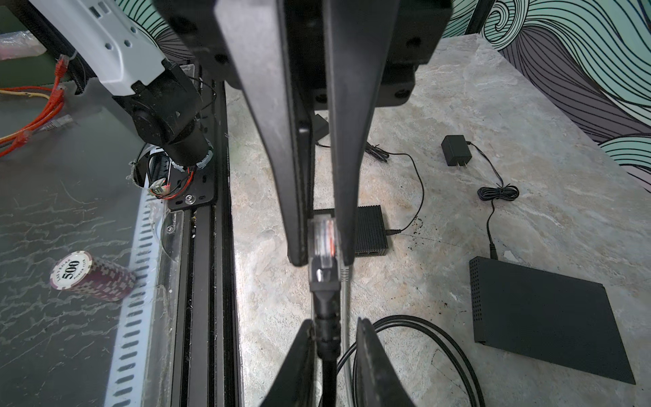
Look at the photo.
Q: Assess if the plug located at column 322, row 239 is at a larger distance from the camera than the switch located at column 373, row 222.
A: no
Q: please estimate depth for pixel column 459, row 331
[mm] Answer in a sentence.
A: The camera is separated from pixel column 459, row 331 by 295 mm.
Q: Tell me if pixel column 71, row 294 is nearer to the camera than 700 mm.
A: yes
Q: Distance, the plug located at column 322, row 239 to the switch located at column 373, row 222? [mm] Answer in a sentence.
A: A straight line from the plug located at column 322, row 239 to the switch located at column 373, row 222 would be 261 mm long.
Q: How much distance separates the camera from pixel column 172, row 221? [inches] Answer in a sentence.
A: The distance between the lens and pixel column 172, row 221 is 14.0 in.
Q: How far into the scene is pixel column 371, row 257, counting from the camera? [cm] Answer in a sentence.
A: Relative to the camera, pixel column 371, row 257 sits at a depth of 33.9 cm.
